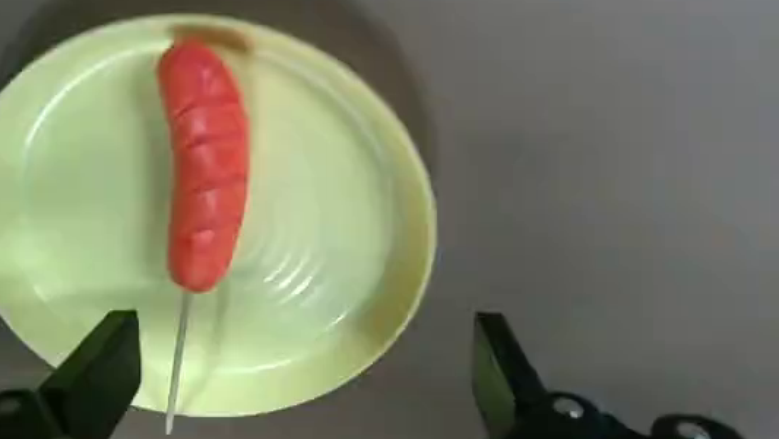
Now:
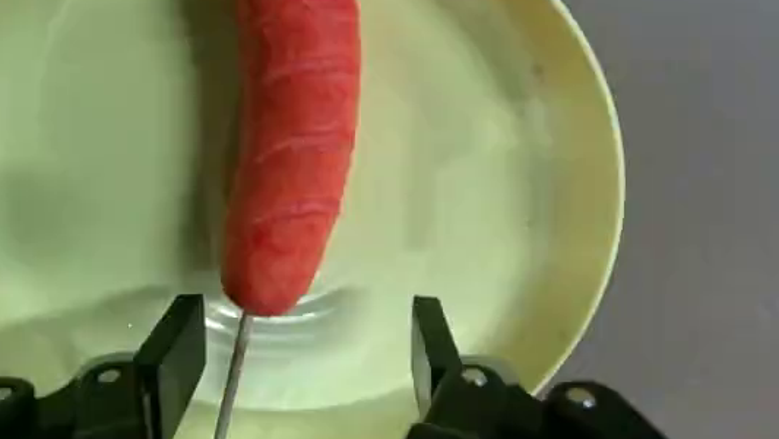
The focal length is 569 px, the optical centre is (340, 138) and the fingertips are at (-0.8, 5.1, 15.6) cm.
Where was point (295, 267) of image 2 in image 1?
[213, 261]
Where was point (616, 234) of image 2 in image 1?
[432, 240]
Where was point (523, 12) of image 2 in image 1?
[357, 100]
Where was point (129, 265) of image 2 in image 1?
[111, 263]
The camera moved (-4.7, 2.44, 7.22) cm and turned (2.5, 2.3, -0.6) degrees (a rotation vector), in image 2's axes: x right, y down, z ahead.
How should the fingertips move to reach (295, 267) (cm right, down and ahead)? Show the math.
Match in image 1: (213, 261)
Lens distortion: small
Corrected for the turn = (213, 261) rotated by (-2.5, -2.3, 0.6) degrees = (186, 287)
Parallax in x = 186 - 295 = -109 px
Pixels from centre = 186 - 340 = -154 px
Depth = (focal length × move right - pixels from centre × move ahead) / parallax = (569 × (-4.7) - (-154) × 7.22) / (-109) = (-2674.3 - (-1111.88)) / (-109) = -1562.42 / (-109) = 14.3 cm
Right of the camera = (x - centre x) × depth / focal length = (295 - 340) × 14.3 / 569 = -1.1 cm
Down from the camera = (y - centre y) × depth / focal length = (267 - 138) × 14.3 / 569 = 3.2 cm
From the fingertips = (right, down, depth) - fingertips = (-1.1, 3.2, 14.3) - (-0.8, 5.1, 15.6) = (-0.3, -1.9, -1.3) cm
If I closed now, would that point be between the fingertips? no
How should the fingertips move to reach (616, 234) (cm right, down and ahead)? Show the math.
Match in image 1: (432, 240)
Lens distortion: small
Corrected for the turn = (432, 240) rotated by (-2.5, -2.3, 0.6) degrees = (408, 266)
Parallax in x = 408 - 616 = -208 px
Pixels from centre = 408 - 340 = 68 px
Depth = (focal length × move right - pixels from centre × move ahead) / parallax = (569 × (-4.7) - 68 × 7.22) / (-208) = (-2674.3 - 490.96) / (-208) = -3165.26 / (-208) = 15.2 cm
Right of the camera = (x - centre x) × depth / focal length = (616 - 340) × 15.2 / 569 = 7.4 cm
Down from the camera = (y - centre y) × depth / focal length = (234 - 138) × 15.2 / 569 = 2.6 cm
From the fingertips = (right, down, depth) - fingertips = (7.4, 2.6, 15.2) - (-0.8, 5.1, 15.6) = (8.2, -2.5, -0.4) cm
If I closed now, would that point be between the fingertips? no
